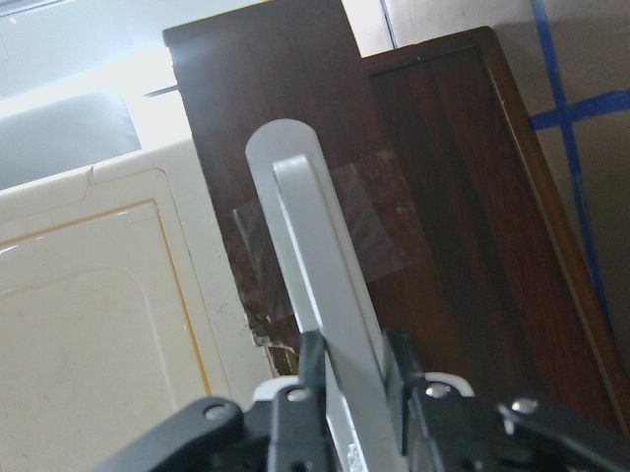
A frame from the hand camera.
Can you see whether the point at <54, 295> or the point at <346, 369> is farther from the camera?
My answer is the point at <54, 295>.

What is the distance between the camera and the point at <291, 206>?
Close to 0.15 m.

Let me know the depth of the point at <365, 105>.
I'd estimate 0.18 m.

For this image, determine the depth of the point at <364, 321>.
The camera is 0.15 m from the point at <364, 321>.

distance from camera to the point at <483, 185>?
0.29 m.

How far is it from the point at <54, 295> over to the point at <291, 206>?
Just about 0.20 m.

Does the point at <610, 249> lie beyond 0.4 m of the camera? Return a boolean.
false

